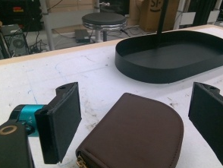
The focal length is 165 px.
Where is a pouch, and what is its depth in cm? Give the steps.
Location: (138, 140)
Edges: (86, 137), (183, 137)
Size in the image = 183 − 86 = 97 px
True size ≈ 9.6 cm
Distance from the camera = focal length × true size / size in the image = 165 × 9.6 / 97 = 16.3 cm
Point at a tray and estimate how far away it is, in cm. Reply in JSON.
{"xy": [172, 74], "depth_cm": 28.6}
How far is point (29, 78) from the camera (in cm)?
28.6
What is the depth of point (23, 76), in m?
0.291
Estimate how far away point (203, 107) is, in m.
0.093
